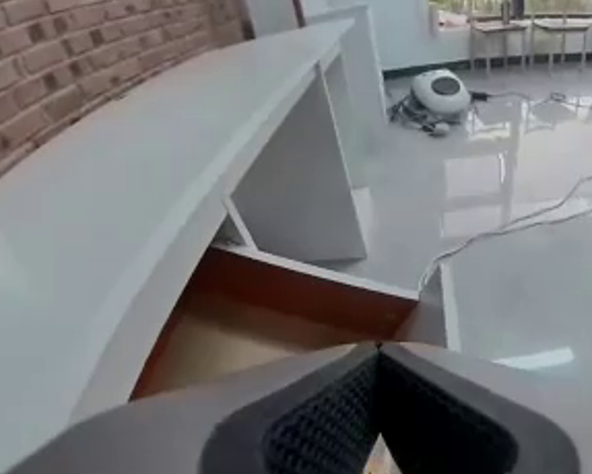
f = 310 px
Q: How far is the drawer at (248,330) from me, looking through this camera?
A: I'd estimate 39 centimetres.
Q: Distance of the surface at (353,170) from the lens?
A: The surface at (353,170) sits about 120 centimetres away.
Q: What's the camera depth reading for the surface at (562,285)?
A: Looks like 73 centimetres.
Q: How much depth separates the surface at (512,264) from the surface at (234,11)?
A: 51 centimetres farther.
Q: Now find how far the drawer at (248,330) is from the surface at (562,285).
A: Roughly 92 centimetres.
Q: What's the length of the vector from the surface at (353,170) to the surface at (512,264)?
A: Close to 69 centimetres.
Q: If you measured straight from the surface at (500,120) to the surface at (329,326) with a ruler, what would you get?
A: Around 176 centimetres, point to point.
